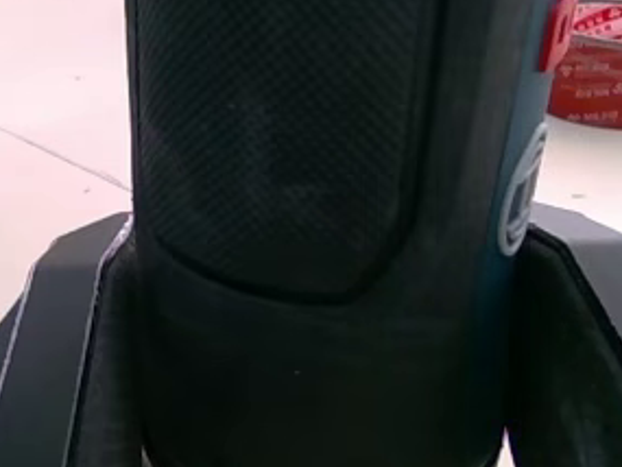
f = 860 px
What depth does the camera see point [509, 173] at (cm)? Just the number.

6.9

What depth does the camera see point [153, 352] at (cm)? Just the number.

7.9

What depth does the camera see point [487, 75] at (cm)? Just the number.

6.3

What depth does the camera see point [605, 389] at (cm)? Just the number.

6.7

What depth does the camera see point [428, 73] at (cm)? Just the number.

6.1

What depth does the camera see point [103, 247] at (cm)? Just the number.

8.1

